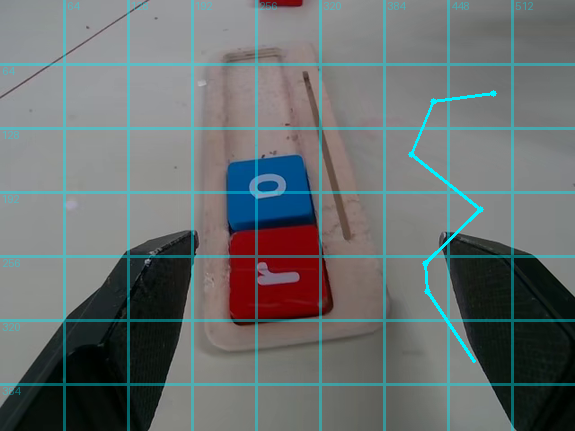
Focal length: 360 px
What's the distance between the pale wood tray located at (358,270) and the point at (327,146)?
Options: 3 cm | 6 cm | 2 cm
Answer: 6 cm
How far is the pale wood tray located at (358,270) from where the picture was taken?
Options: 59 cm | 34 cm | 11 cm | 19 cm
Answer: 11 cm
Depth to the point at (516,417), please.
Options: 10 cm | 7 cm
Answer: 7 cm
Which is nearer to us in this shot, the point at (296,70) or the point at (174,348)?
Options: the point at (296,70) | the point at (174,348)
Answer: the point at (174,348)
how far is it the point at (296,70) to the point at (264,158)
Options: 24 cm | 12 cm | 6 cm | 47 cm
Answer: 6 cm
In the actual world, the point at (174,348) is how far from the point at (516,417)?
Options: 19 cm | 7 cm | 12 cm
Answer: 7 cm
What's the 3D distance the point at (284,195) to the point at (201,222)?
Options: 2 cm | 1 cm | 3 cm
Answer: 3 cm
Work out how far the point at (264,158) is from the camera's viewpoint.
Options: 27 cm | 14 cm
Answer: 14 cm
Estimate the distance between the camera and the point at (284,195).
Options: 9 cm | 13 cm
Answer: 13 cm
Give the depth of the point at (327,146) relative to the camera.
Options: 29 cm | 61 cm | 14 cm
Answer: 14 cm
